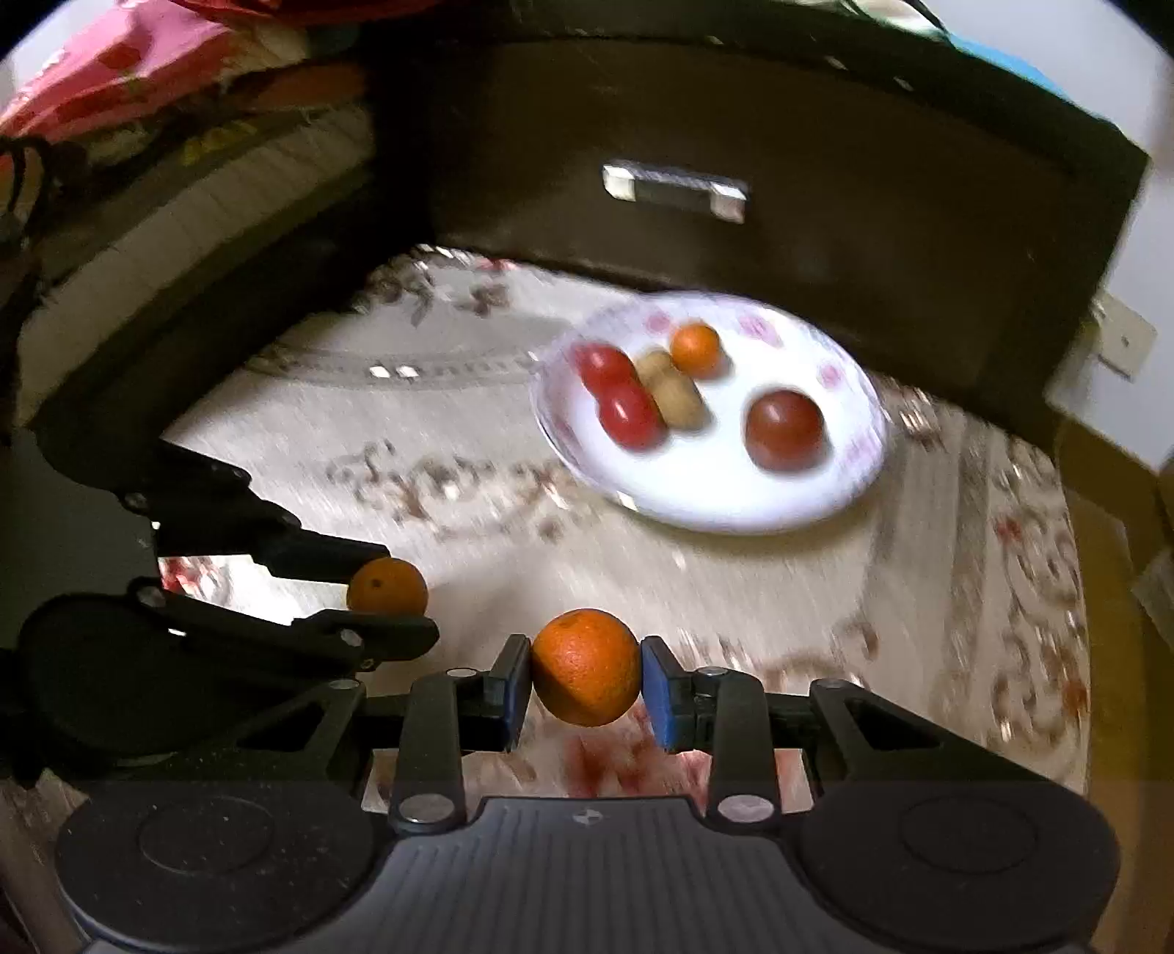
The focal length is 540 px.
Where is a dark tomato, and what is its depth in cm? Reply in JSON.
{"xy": [629, 415], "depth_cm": 25.9}
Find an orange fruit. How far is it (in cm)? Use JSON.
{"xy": [585, 660], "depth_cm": 12.5}
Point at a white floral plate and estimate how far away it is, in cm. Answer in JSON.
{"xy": [698, 481], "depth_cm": 25.9}
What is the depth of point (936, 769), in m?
0.057
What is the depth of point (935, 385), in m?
0.300
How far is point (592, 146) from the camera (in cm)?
29.7
